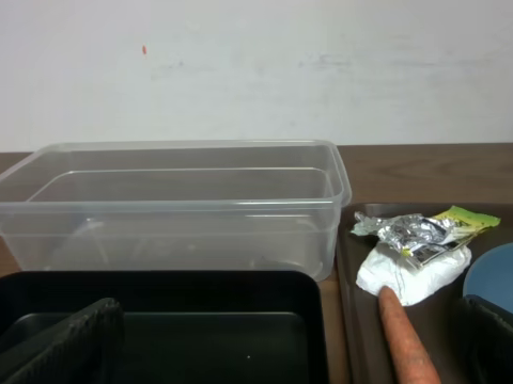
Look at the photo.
Prompt: How far left/right, up/down and in/out from the fingertips is the carrot at pixel (414, 367)?
A: 84 millimetres right; 135 millimetres up; 85 millimetres forward
B: 84 millimetres left; 135 millimetres down; 85 millimetres forward
C: 84 millimetres right; 135 millimetres down; 85 millimetres forward
D: 84 millimetres left; 135 millimetres up; 85 millimetres forward
Response: C

